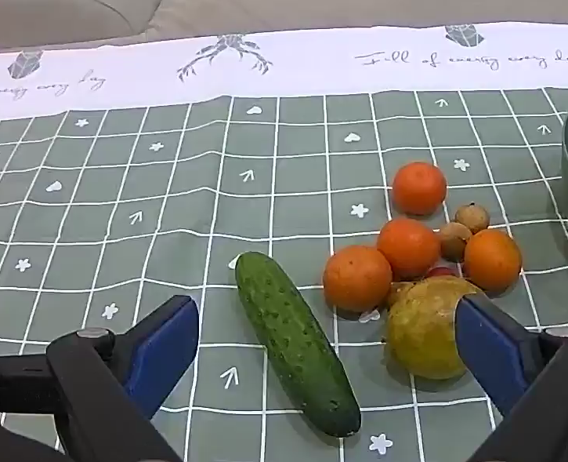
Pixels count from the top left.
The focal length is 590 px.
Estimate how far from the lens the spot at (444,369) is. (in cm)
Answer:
32.7 cm, roughly.
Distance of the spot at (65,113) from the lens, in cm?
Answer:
The spot at (65,113) sits about 60.1 cm away.
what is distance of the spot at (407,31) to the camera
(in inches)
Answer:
Depth: 26.2 in.
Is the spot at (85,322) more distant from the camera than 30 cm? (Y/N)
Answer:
Y
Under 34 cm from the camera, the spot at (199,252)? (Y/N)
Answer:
N
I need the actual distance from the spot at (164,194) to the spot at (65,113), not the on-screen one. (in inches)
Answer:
It's about 7.8 in.
